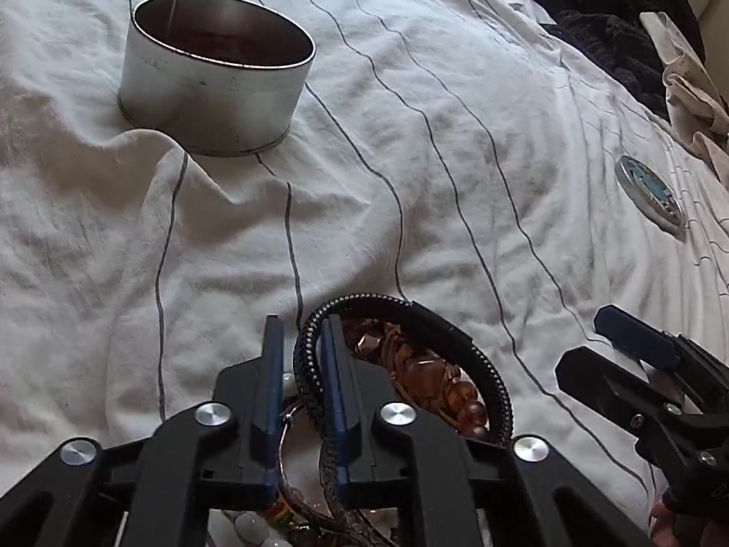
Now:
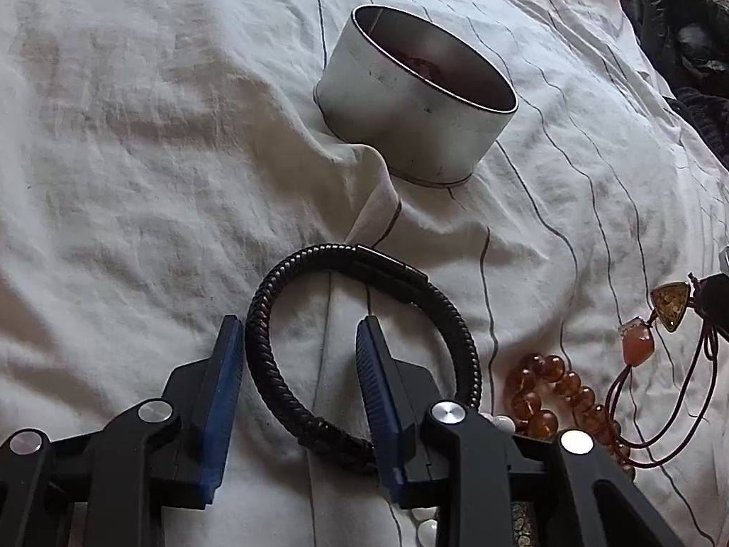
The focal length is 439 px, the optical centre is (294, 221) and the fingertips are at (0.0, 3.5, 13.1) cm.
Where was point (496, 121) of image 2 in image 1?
[280, 77]
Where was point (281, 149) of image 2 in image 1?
[59, 152]
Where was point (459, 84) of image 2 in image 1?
[268, 50]
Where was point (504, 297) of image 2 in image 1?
[314, 250]
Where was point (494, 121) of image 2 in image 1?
[277, 78]
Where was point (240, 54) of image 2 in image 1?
[28, 75]
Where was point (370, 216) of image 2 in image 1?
[153, 195]
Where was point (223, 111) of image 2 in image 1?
[12, 131]
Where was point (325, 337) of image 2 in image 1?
[112, 315]
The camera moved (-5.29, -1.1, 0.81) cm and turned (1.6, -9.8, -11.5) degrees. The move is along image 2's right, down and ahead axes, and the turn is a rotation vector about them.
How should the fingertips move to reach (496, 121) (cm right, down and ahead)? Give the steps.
Same point in image 1: (280, 77)
Lens distortion: too large to triangulate
Depth ≈ 18.3 cm
Right of the camera ≈ 9.3 cm
Down from the camera ≈ -4.6 cm
Offset = (right, down, depth) − fingertips = (9.3, -4.6, 18.3) − (0.0, 3.5, 13.1) = (9.3, -8.1, 5.2) cm
Between the fingers? no
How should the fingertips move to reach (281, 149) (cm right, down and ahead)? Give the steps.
Same point in image 1: (59, 152)
Lens distortion: too large to triangulate
Depth ≈ 15.8 cm
Right of the camera = (x − centre x) × depth / focal length = (281 − 294) × 15.8 / 439 = -0.5 cm
Down from the camera = (y − centre y) × depth / focal length = (149 − 221) × 15.8 / 439 = -2.6 cm
Offset = (right, down, depth) − fingertips = (-0.5, -2.6, 15.8) − (0.0, 3.5, 13.1) = (-0.5, -6.1, 2.7) cm
Between the fingers? no
